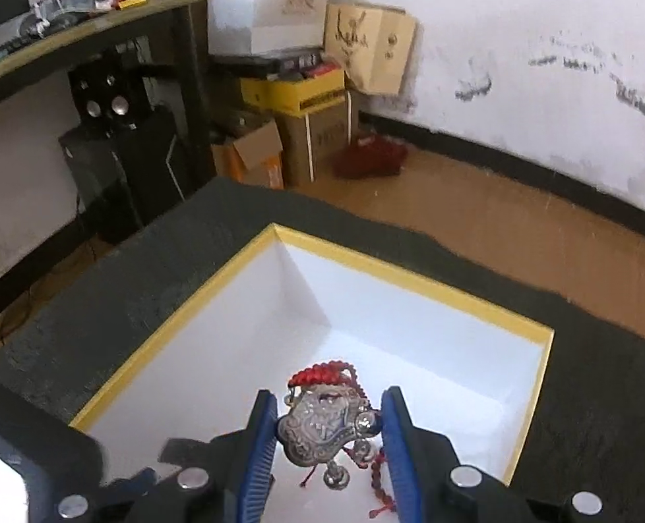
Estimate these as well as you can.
For point (644,96) and point (324,398), how much farther from the camera is the first?
[A] 383mm
[B] 836mm
-> B
For point (301,305) and point (407,475), how much farther from the camera is the first?
[A] 308mm
[B] 106mm
[C] 216mm
[D] 151mm
-> A
For point (159,281) and point (270,444), how much farther from the camera is the first?
[A] 355mm
[B] 167mm
[C] 754mm
[D] 79mm
-> A
How far is point (579,64) from where the picture was taken?
[A] 1052mm
[B] 1819mm
[C] 609mm
[D] 3143mm
-> A
